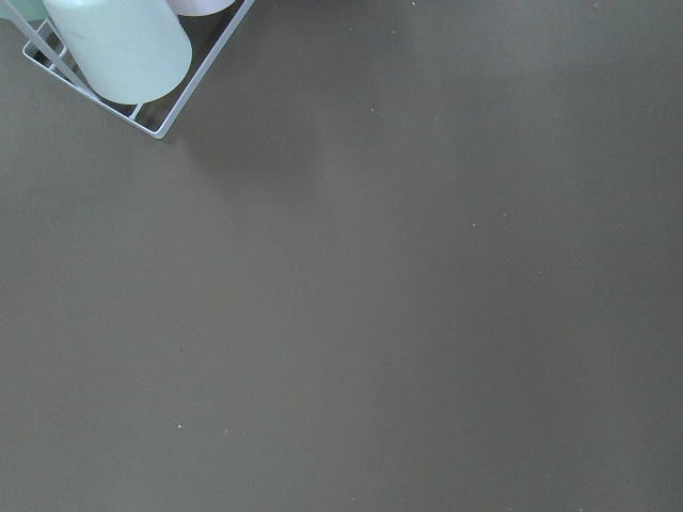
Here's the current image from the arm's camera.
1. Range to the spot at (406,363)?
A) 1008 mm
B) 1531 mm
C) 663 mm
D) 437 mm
D)
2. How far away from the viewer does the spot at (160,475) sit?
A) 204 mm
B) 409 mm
B)
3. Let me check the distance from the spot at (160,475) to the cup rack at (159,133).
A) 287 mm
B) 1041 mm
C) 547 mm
A)
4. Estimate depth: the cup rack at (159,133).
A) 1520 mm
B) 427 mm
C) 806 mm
B)
